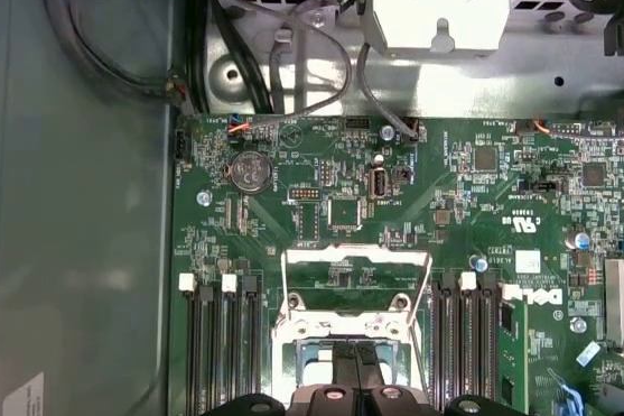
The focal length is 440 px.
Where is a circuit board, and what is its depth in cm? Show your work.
Location: (324, 212)
Edge pixels: (172, 268), (604, 279)
Size in pixels = √((604 − 172)² + (279 − 268)²) = 432 px
Physical size ≈ 22.6 cm
Depth = focal length × physical size ÷ size in pixels = 440 × 22.6 ÷ 432 = 23.0 cm
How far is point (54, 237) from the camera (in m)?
0.132
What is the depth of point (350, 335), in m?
0.221
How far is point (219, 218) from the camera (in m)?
0.229
